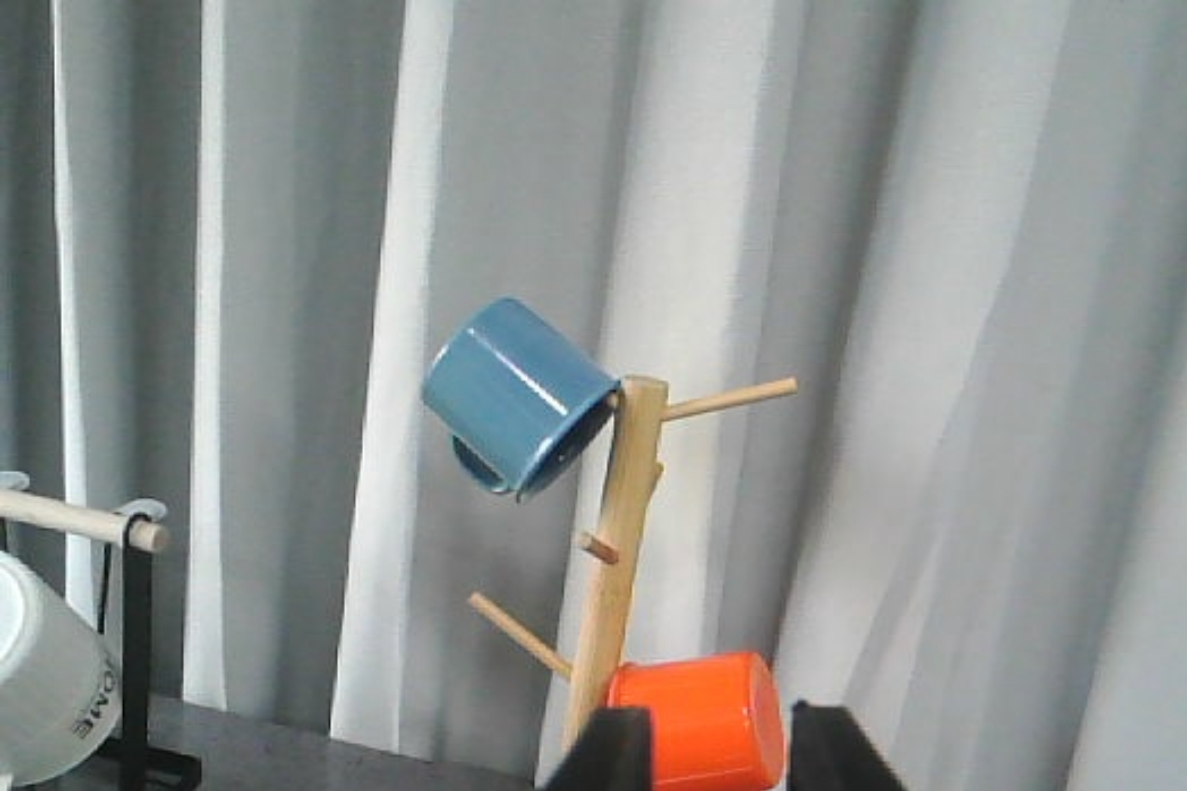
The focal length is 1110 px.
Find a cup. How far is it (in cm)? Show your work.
Location: (522, 397)
Opposite edges: (447, 347), (576, 454)
Size in pixels = √((576 - 447)² + (454 - 347)²) = 168 px
Actual size ≈ 7.6 cm
Distance from the camera = focal length · actual size / size in pixels = 1110 · 7.6 / 168 = 50.2 cm
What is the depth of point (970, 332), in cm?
57.1
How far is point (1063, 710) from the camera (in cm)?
65.5
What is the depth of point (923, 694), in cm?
63.9
